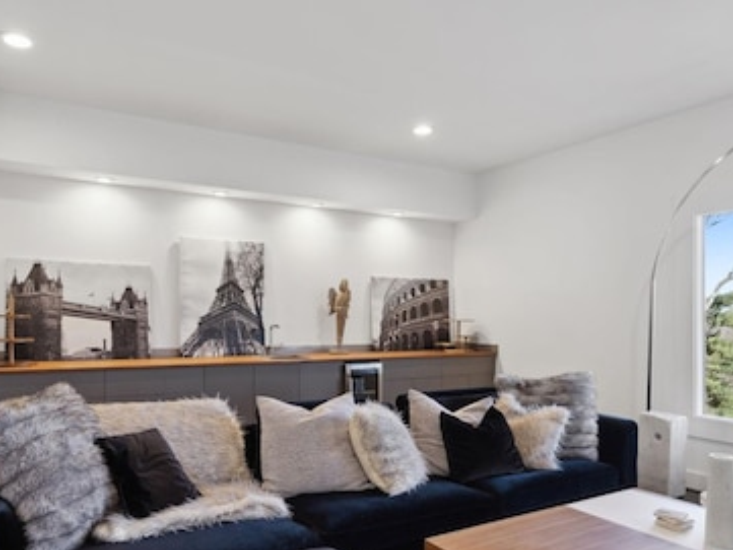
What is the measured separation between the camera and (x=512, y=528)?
2.33 metres

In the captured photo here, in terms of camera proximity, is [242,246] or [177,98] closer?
[177,98]

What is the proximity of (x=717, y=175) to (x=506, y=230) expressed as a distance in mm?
1984

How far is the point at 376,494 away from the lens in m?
2.67

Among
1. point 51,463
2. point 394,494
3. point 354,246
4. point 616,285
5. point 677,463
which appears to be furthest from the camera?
point 354,246

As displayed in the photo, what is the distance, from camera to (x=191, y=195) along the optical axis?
4992mm

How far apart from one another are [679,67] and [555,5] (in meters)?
1.27

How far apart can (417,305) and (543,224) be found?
4.96 ft

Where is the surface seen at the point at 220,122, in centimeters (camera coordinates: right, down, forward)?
(-119, -121, 460)

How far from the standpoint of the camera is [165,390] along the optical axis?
13.7ft

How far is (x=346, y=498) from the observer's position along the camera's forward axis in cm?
260

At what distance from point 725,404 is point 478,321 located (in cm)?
246

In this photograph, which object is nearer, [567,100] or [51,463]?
[51,463]

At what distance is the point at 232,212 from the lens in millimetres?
5174

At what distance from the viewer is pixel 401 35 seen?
10.8ft

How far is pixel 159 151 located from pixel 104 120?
1.46 feet

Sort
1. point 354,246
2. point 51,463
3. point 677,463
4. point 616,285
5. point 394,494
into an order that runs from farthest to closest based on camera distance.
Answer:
1. point 354,246
2. point 616,285
3. point 677,463
4. point 394,494
5. point 51,463

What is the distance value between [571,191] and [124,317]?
4.05m

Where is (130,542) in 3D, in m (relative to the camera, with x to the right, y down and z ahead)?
(-0.86, 0.98, 1.95)

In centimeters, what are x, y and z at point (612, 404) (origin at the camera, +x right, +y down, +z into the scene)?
(205, 111, 489)

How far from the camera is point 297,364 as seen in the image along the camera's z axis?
4.82m

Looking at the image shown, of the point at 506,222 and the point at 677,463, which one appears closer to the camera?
the point at 677,463

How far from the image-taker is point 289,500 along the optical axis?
2.59 meters
